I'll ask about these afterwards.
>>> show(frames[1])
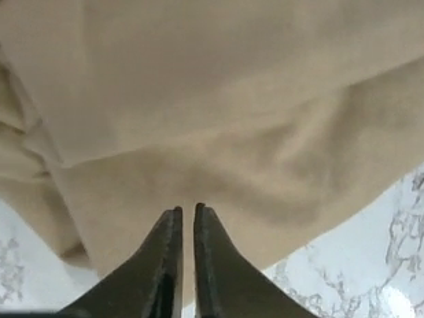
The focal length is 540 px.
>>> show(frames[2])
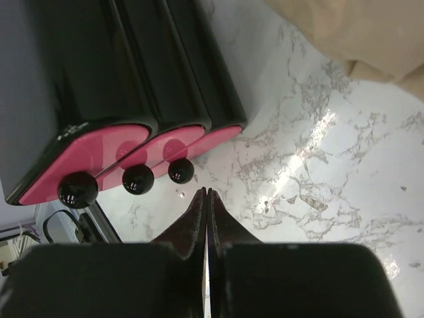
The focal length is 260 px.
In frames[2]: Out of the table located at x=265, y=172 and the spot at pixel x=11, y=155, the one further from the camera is the table located at x=265, y=172.
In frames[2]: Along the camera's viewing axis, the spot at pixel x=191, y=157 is 31.4 cm out.
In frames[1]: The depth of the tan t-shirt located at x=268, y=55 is 18.8 cm.
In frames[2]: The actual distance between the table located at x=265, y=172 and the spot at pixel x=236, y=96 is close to 8.4 cm.
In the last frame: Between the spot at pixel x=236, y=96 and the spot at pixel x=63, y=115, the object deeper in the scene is the spot at pixel x=236, y=96.
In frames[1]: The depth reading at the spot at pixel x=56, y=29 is 17.2 cm.
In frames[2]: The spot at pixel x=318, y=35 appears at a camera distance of 16.2 cm.
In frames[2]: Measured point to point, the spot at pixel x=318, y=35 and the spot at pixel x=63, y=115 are 16.2 cm apart.
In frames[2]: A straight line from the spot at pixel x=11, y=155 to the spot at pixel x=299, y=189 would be 24.8 cm long.
